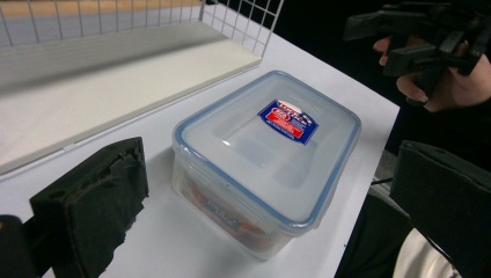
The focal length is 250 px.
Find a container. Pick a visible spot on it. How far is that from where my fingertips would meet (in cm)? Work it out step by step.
Where the fingertips would meet: pixel (266, 155), depth ≈ 11.4 cm
Container: pixel (263, 146), depth ≈ 20.3 cm
Ahead = object depth - fingertip depth = 20.3 - 11.4 = 8.9 cm
Right of the fingertips ≈ 0.5 cm
Down from the fingertips ≈ -0.2 cm
Distance = √(ahead² + right² + down²) = √(8.9² + 0.5² + (-0.2)²) = 8.9 cm
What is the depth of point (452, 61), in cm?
22.7
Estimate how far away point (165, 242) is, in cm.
19.3
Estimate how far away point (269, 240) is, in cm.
18.0
